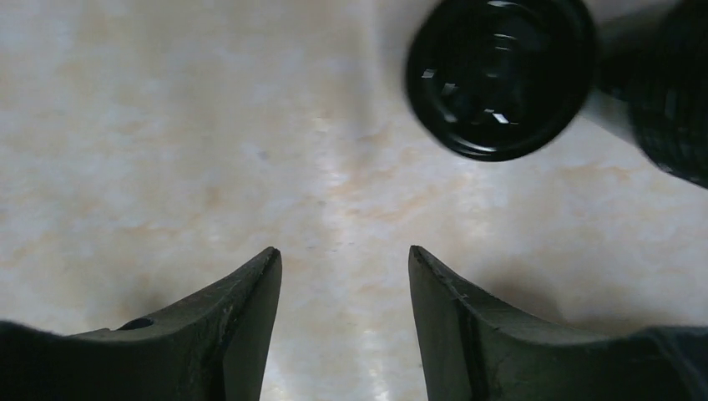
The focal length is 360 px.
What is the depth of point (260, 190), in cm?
28.1
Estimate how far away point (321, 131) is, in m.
0.261
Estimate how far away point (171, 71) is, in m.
0.253
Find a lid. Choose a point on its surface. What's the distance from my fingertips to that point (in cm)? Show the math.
Where the fingertips would meet: pixel (344, 253), depth ≈ 14.9 cm
Lid: pixel (500, 68), depth ≈ 18.8 cm
Ahead = object depth - fingertip depth = 18.8 - 14.9 = 3.9 cm
Right of the fingertips ≈ 8.0 cm
Down from the fingertips ≈ -9.0 cm
Straight-line distance = √(ahead² + right² + down²) = √(3.9² + 8.0² + (-9.0)²) = 12.7 cm
